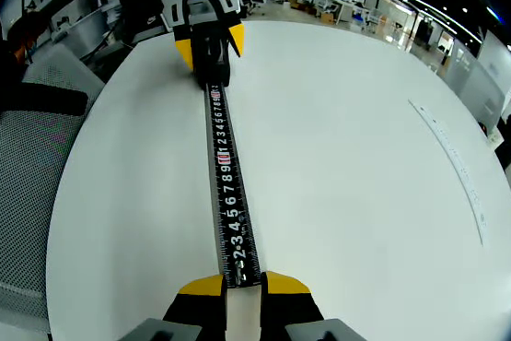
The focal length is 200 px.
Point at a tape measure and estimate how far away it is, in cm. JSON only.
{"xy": [235, 236], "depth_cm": 12.9}
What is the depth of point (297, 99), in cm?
21.6
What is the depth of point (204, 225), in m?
0.144
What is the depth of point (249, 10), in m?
2.951
